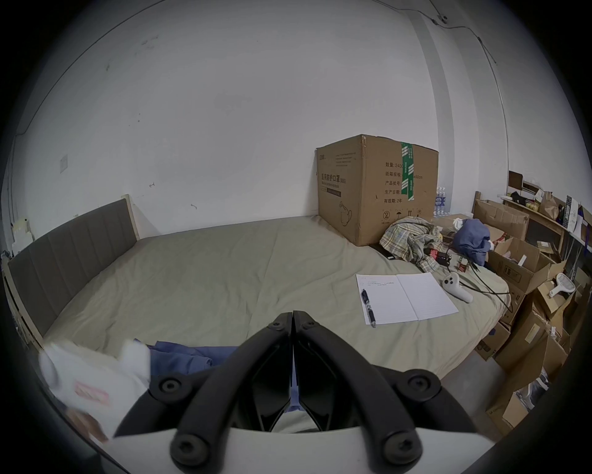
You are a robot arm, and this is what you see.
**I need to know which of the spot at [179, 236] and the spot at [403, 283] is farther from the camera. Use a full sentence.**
In this photo, of the spot at [179, 236] and the spot at [403, 283], the more distant one is the spot at [179, 236].

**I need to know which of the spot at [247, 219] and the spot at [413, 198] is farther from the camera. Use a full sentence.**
In this photo, of the spot at [247, 219] and the spot at [413, 198], the more distant one is the spot at [247, 219].

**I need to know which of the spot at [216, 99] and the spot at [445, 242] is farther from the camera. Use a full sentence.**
In this photo, of the spot at [216, 99] and the spot at [445, 242], the more distant one is the spot at [216, 99].

